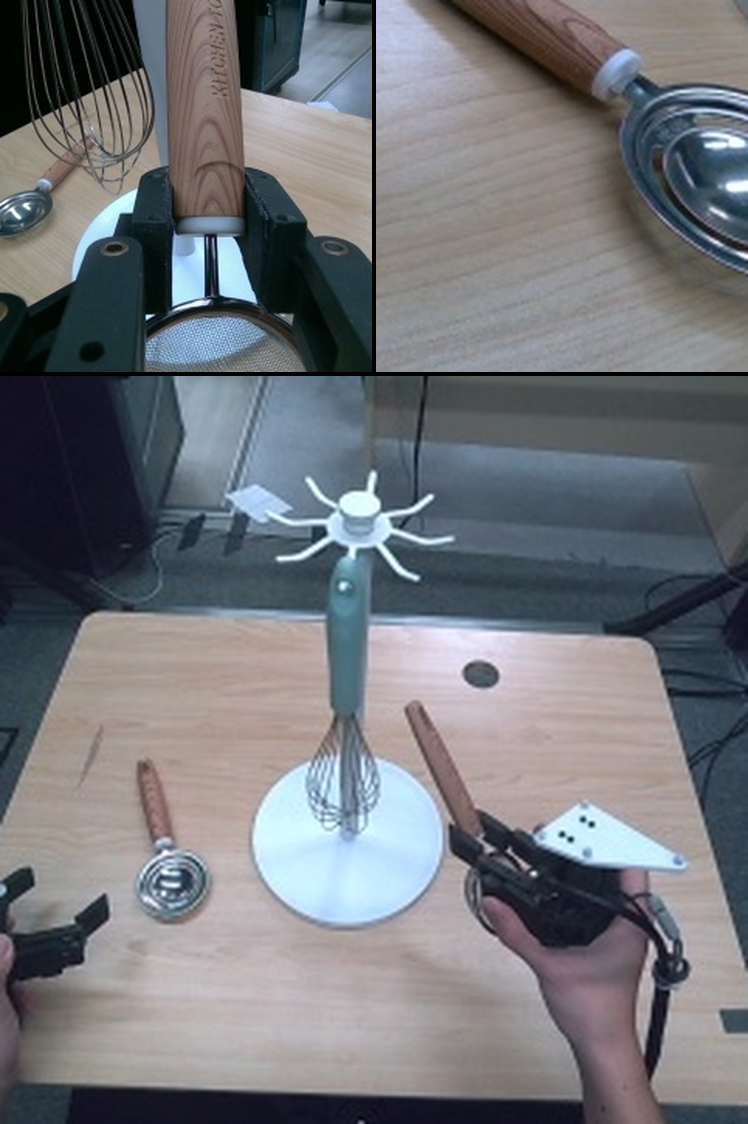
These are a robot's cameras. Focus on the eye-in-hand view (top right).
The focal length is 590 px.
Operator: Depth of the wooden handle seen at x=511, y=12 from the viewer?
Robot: about 18.8 centimeters
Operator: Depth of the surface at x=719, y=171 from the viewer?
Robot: about 16.5 centimeters
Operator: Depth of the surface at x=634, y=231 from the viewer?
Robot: about 16.1 centimeters
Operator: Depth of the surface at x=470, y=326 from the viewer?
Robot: about 12.8 centimeters
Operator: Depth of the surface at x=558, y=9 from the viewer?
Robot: about 18.6 centimeters
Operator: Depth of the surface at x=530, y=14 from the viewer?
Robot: about 18.6 centimeters
